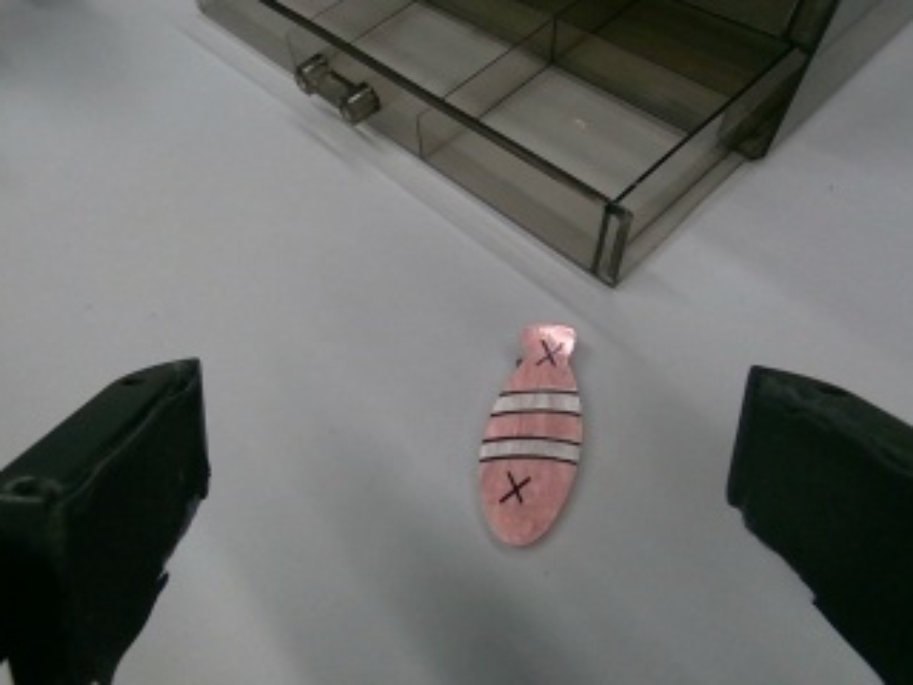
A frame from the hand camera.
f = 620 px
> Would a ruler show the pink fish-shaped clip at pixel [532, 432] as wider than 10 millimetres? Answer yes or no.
Yes.
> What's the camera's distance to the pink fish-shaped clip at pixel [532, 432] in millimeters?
I'd say 152 millimetres.
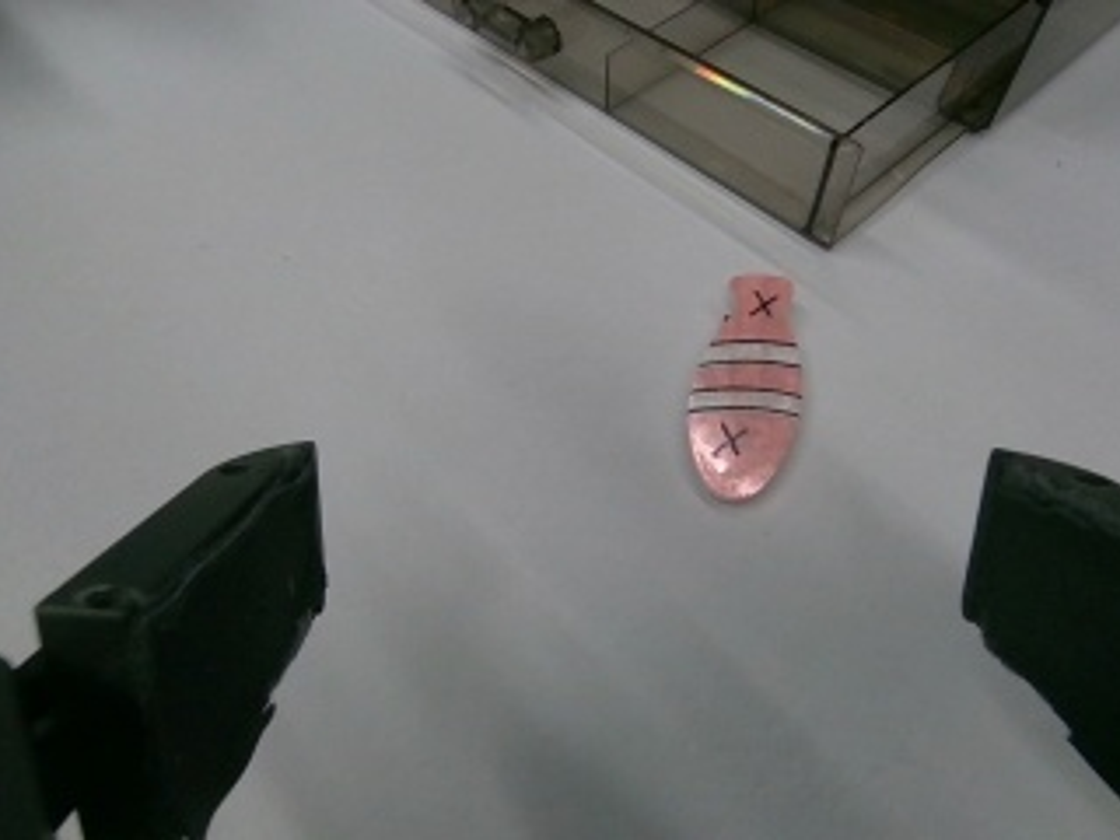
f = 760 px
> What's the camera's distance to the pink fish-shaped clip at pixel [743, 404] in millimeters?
I'd say 159 millimetres.
